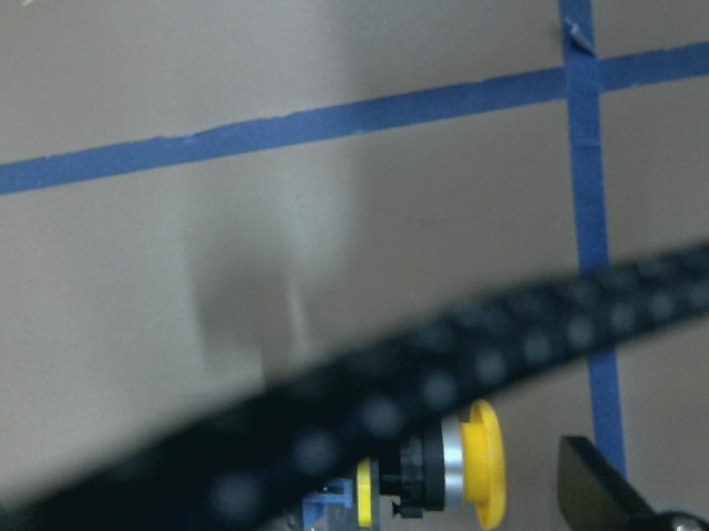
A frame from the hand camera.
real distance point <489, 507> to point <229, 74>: 16.0 cm
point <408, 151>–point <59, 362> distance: 14.9 cm
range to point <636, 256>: 17.5 cm
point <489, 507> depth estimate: 15.5 cm
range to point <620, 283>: 17.7 cm
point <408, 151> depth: 17.2 cm
